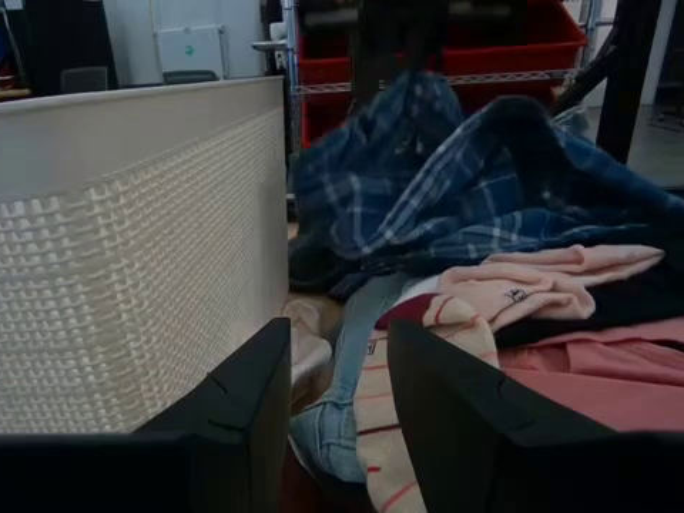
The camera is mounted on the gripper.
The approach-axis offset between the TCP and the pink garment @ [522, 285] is 11.0 cm.
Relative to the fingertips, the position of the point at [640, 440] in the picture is lower.
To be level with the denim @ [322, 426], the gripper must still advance 10.6 cm.
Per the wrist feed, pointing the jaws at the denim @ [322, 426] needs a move down.
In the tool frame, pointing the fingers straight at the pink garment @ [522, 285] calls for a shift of 9.6 cm to the right and 3.2 cm down.
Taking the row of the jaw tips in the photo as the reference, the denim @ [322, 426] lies below it.
